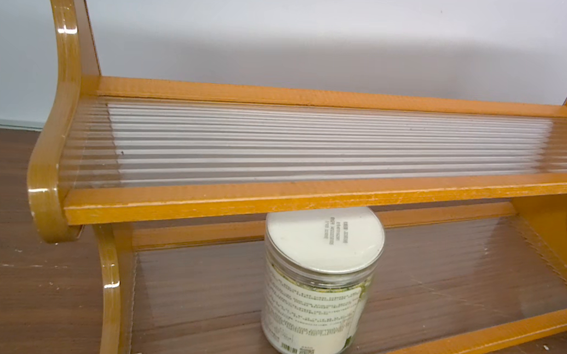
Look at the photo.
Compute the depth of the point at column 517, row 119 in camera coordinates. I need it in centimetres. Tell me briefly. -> Roughly 36 cm.
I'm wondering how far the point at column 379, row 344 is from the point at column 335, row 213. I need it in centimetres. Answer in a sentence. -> My estimate is 13 cm.
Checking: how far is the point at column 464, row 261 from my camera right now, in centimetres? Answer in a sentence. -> The point at column 464, row 261 sits about 39 cm away.
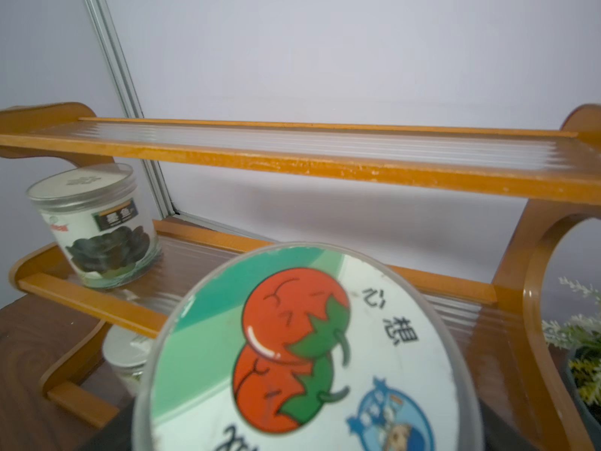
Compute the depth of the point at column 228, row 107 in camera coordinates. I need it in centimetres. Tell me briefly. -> Roughly 48 cm.
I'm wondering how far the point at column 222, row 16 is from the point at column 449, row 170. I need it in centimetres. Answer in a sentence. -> My estimate is 47 cm.
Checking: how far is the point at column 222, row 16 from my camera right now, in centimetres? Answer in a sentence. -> The point at column 222, row 16 sits about 41 cm away.
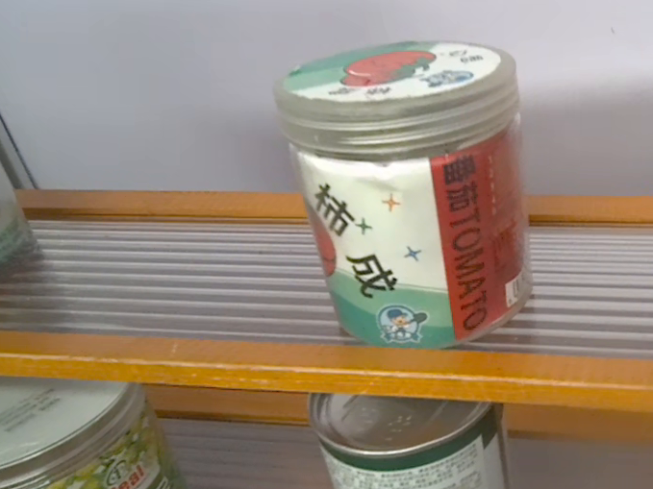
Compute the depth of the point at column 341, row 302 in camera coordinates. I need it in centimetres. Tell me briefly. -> Roughly 25 cm.
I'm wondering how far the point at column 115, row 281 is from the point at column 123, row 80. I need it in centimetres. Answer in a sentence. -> My estimate is 40 cm.
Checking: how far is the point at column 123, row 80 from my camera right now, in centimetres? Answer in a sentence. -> The point at column 123, row 80 sits about 70 cm away.
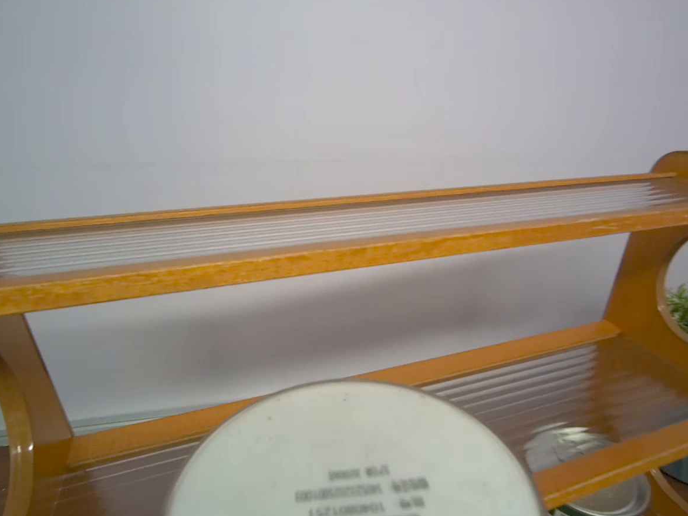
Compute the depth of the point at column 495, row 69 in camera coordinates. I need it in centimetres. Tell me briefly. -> Roughly 45 cm.
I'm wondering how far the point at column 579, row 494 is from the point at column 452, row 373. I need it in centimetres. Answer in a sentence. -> My estimate is 13 cm.
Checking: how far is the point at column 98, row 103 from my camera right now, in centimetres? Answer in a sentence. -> The point at column 98, row 103 sits about 40 cm away.
